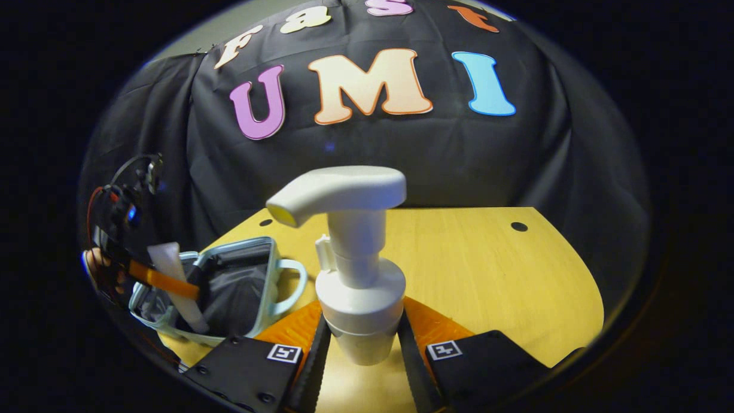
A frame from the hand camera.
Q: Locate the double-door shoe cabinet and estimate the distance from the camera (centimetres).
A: No double-door shoe cabinet in view, so I can't say.
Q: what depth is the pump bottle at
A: 7.9 centimetres
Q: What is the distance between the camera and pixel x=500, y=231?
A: 44.7 centimetres
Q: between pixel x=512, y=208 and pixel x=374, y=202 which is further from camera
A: Pixel x=512, y=208
